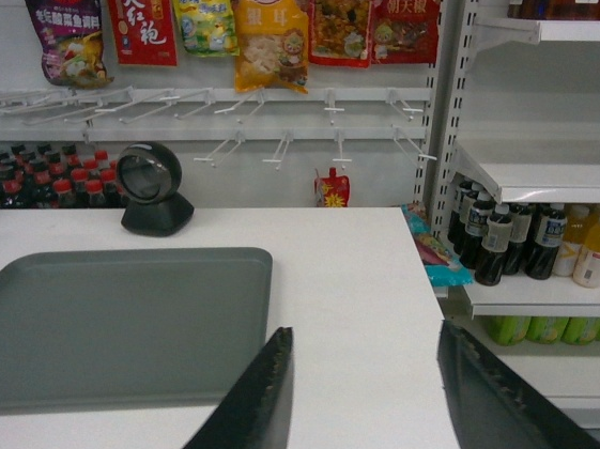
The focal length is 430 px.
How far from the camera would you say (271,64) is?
3.368 ft

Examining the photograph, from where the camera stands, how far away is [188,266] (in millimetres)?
590

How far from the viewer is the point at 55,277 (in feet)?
1.899

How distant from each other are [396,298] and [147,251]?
1.140 ft

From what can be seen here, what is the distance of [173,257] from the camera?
0.603 m

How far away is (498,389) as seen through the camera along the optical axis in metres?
0.073

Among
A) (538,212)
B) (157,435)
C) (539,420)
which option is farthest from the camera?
(538,212)

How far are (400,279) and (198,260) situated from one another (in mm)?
279

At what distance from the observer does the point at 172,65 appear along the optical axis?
1.041m

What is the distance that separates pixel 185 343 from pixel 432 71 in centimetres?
92.1

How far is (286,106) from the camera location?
3.667 feet

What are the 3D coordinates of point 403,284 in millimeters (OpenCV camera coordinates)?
(137, 80, 555)

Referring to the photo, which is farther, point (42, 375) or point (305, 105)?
point (305, 105)

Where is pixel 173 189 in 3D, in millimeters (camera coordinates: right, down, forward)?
(-193, -53, 668)

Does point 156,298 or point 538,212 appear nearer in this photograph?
point 156,298

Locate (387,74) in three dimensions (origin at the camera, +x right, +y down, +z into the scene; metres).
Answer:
(0.220, -0.377, 1.074)

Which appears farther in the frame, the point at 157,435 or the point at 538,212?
the point at 538,212

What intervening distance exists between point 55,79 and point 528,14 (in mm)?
1073

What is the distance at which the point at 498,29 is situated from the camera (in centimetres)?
89.4

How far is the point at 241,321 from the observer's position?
19.29 inches

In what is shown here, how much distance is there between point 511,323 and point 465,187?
0.397 m

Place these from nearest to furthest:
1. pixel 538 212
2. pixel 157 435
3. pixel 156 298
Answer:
pixel 157 435
pixel 156 298
pixel 538 212

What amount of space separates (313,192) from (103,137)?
0.580 metres
